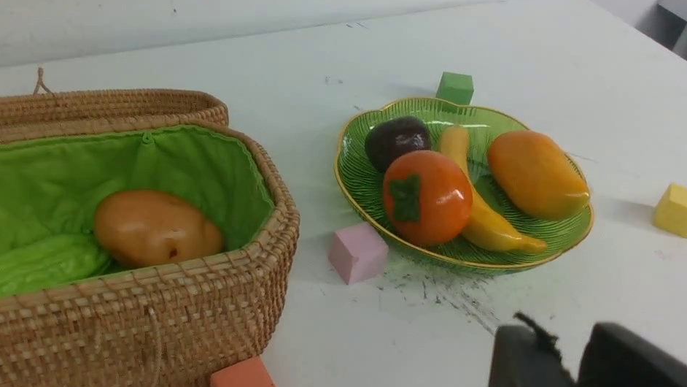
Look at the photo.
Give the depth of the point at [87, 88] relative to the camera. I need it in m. 0.696 m.
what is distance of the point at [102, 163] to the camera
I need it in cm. Depth: 48.1 cm.
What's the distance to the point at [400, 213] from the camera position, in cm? Around 56.0 cm.
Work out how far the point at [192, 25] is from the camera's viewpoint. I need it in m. Roughly 0.807 m.
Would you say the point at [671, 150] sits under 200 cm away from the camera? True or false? True.
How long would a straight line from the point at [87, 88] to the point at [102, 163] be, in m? The distance is about 0.252 m.
